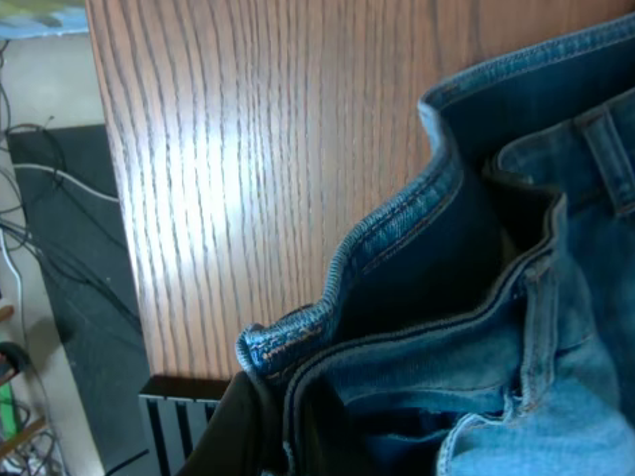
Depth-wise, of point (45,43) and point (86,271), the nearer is point (45,43).
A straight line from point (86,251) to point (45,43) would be 0.6 m long.
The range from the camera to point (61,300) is 1.3 m.
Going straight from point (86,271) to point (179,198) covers 1.2 m.
